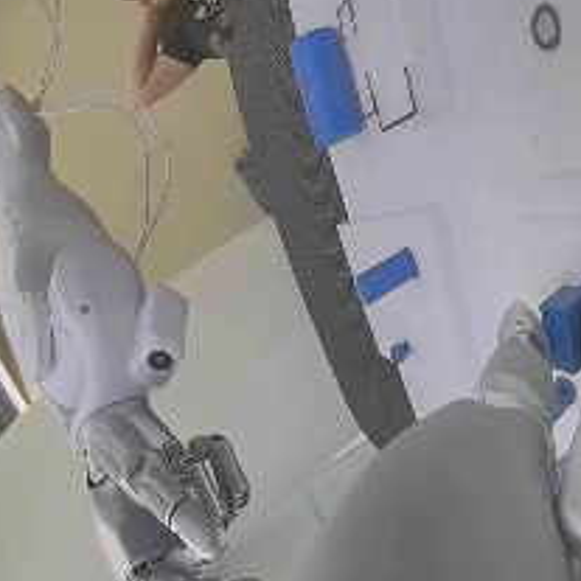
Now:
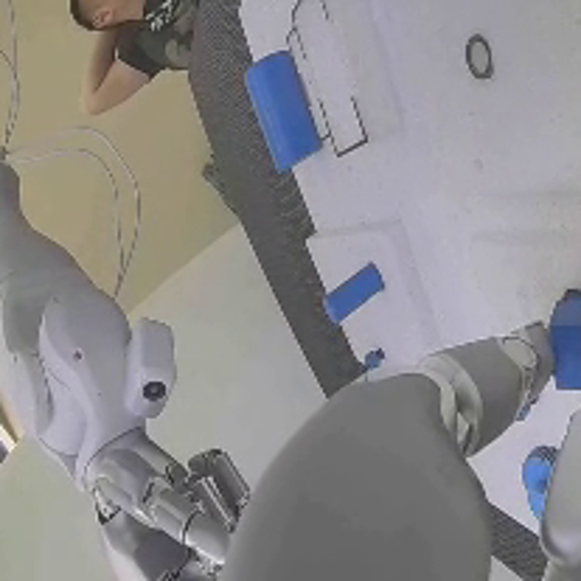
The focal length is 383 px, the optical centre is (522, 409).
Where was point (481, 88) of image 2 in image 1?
[545, 59]
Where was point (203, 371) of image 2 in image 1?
[221, 361]
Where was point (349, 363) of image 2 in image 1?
[369, 356]
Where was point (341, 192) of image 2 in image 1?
[380, 171]
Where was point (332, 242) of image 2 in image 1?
[365, 225]
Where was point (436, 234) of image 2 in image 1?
[480, 219]
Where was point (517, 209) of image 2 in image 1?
[573, 190]
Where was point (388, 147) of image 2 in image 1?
[437, 123]
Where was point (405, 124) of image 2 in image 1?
[456, 101]
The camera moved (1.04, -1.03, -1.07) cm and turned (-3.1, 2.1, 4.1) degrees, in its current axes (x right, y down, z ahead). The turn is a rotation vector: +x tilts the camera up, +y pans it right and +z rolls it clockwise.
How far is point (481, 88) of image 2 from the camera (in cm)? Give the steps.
In image 1: (545, 59)
Lens distortion: too large to triangulate
Depth by eye ≈ 10.9 cm
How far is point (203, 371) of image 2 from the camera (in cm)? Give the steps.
In image 1: (221, 361)
Lens distortion: too large to triangulate
Depth by eye ≈ 104.4 cm
